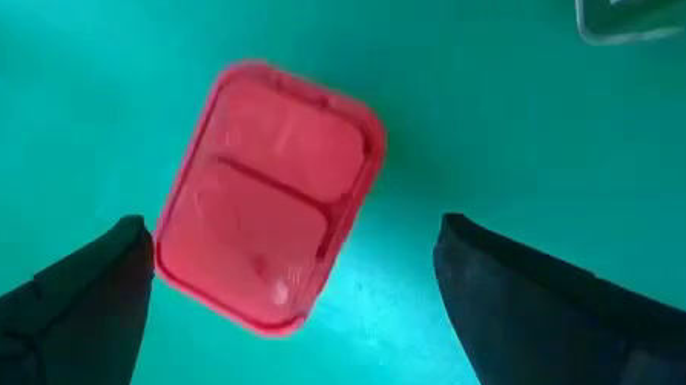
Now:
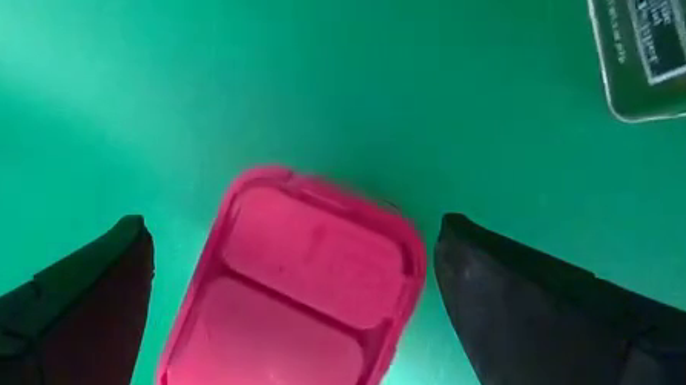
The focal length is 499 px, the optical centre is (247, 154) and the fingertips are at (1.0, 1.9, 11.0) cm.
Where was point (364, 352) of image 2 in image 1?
[327, 221]
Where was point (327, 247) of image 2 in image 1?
[297, 131]
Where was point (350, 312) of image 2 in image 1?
[316, 187]
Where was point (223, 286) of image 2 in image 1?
[210, 164]
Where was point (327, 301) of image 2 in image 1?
[296, 178]
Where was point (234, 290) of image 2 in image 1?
[219, 169]
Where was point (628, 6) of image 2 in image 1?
out of view
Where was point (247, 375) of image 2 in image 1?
[228, 241]
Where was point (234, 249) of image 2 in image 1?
[220, 133]
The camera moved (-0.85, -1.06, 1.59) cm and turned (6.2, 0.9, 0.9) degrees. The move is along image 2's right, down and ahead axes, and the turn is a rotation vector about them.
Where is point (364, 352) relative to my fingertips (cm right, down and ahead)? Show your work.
Match in image 1: (327, 221)
Lens distortion: small
Corrected for the turn = (327, 221) rotated by (-6.2, -0.9, -0.9) degrees = (322, 276)
Disparity in y = 276 - 352 = -76 px
Pixels from centre = 276 - 154 = 122 px
Depth = (focal length * move down - pixels from centre * move ahead) / disparity = (499 * (-1.06) - 122 * 1.59) / (-76) = (-528.94 - 193.98) / (-76) = -722.92 / (-76) = 9.5 cm
Right of the camera = (x - centre x) * depth / focal length = (364 - 247) * 9.5 / 499 = 2.2 cm
Down from the camera = (y - centre y) * depth / focal length = (352 - 154) * 9.5 / 499 = 3.8 cm
Offset = (right, down, depth) - fingertips = (2.2, 3.8, 9.5) - (1.0, 1.9, 11.0) = (1.2, 1.9, -1.5) cm
Is that point where the fingertips would close? maybe
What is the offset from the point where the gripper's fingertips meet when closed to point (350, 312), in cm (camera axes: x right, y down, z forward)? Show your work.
Match in image 1: (316, 187)
Lens distortion: small
Corrected for the turn = (316, 187) rotated by (-6.2, -0.9, -0.9) degrees = (310, 241)
Disparity in y = 241 - 312 = -71 px
Pixels from centre = 241 - 154 = 87 px
Depth = (focal length * move down - pixels from centre * move ahead) / disparity = (499 * (-1.06) - 87 * 1.59) / (-71) = (-528.94 - 138.33) / (-71) = -667.27 / (-71) = 9.4 cm
Right of the camera = (x - centre x) * depth / focal length = (350 - 247) * 9.4 / 499 = 1.9 cm
Down from the camera = (y - centre y) * depth / focal length = (312 - 154) * 9.4 / 499 = 3.0 cm
Offset = (right, down, depth) - fingertips = (1.9, 3.0, 9.4) - (1.0, 1.9, 11.0) = (0.9, 1.1, -1.6) cm
Is that point where the fingertips would close? yes
